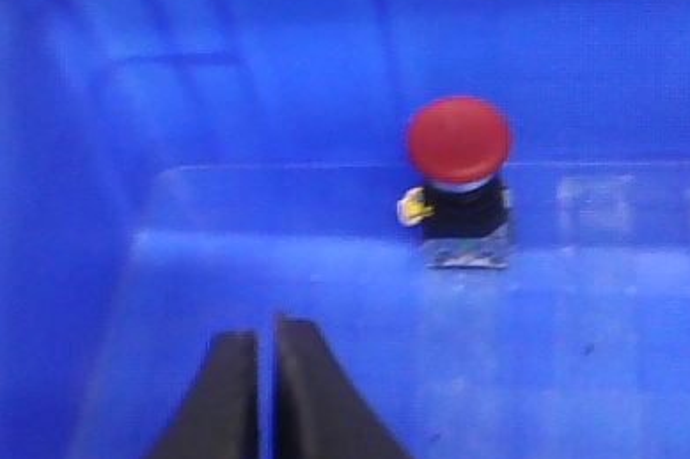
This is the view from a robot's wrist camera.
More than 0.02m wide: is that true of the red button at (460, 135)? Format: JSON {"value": true}
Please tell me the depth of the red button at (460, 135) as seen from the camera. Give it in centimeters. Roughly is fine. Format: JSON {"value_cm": 31}
